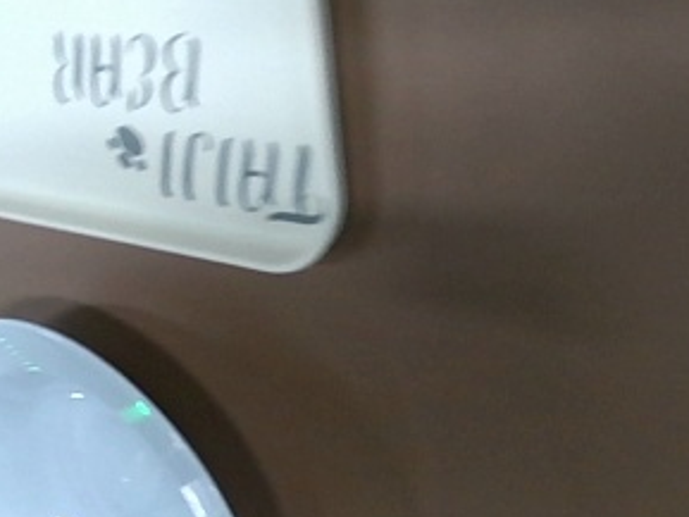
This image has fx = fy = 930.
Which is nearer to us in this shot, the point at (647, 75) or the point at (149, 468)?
The point at (647, 75) is closest.
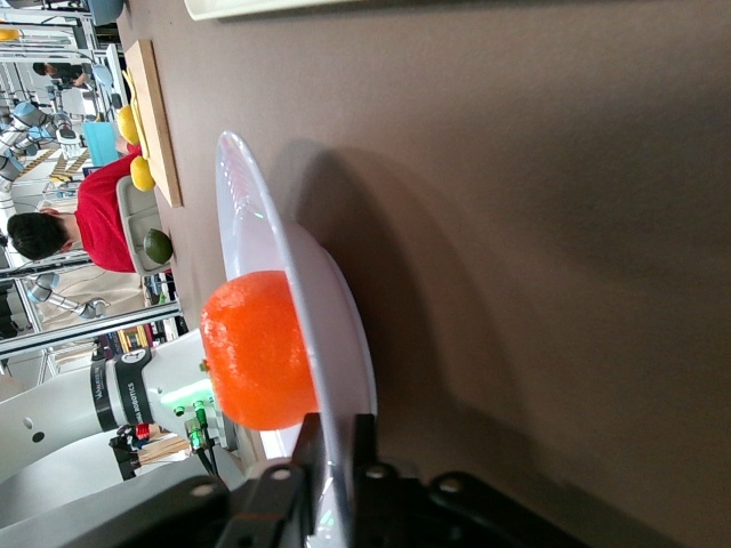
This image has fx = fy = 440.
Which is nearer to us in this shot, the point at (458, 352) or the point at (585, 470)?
The point at (585, 470) is closest.
